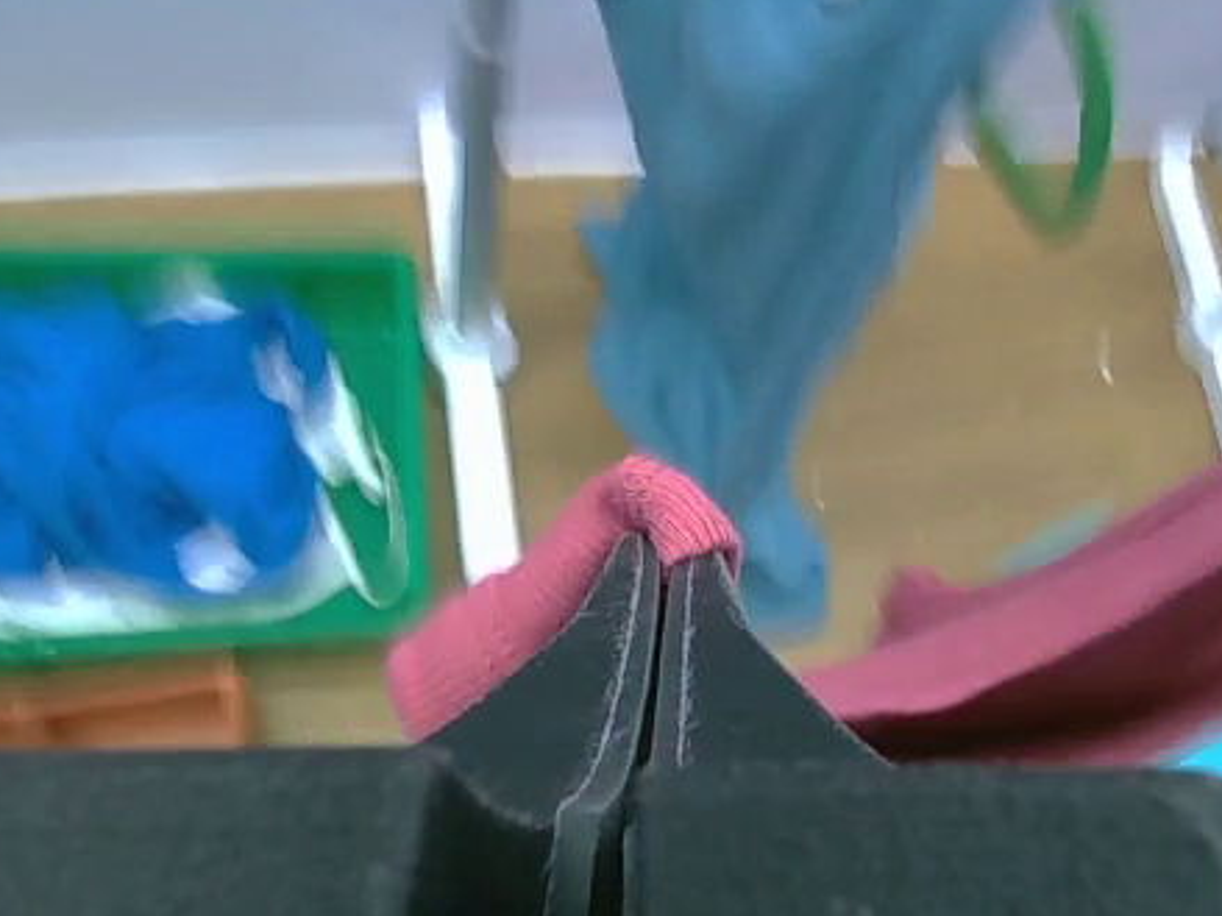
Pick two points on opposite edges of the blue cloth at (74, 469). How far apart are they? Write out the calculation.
Physical size ~ 14.3 cm
Edge pixels: (70, 568), (83, 293)
Size in pixels = sqrt((83 - 70)**2 + (568 - 293)**2) = 275 px
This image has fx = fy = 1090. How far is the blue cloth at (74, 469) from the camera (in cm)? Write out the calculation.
Depth = focal length * physical size / size in pixels = 1090 * 14.3 / 275 = 56.7 cm
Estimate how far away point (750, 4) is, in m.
0.469
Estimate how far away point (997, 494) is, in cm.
68.7
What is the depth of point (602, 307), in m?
0.697
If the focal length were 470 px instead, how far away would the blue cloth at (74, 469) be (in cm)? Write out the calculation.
Depth = focal length * physical size / size in pixels = 470 * 14.3 / 275 = 24.4 cm
